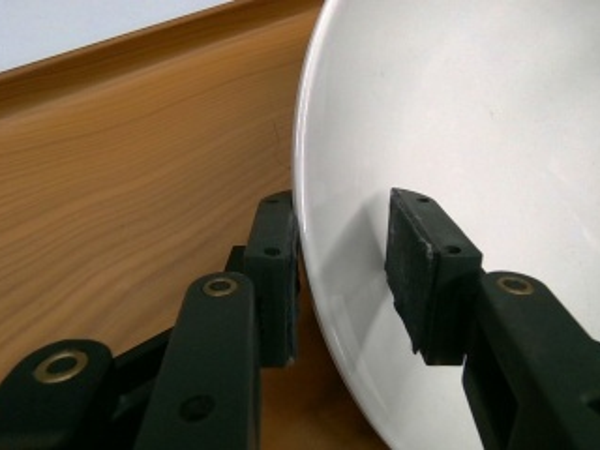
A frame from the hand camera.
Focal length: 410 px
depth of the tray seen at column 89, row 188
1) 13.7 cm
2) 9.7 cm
1
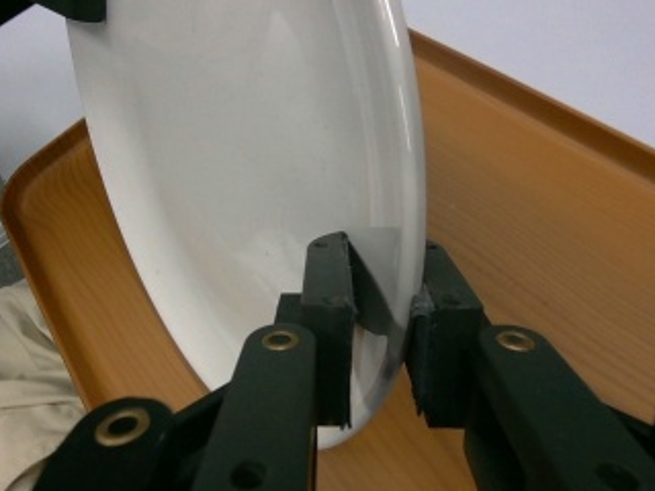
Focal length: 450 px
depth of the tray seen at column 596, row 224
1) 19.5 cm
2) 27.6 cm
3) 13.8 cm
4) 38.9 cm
1
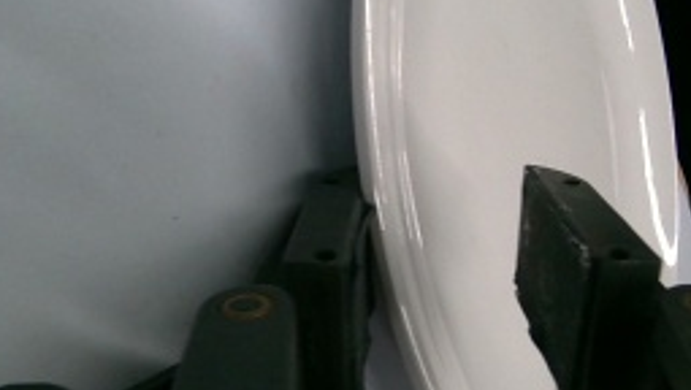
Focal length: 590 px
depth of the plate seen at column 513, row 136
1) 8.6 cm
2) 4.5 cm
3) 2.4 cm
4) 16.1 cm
4
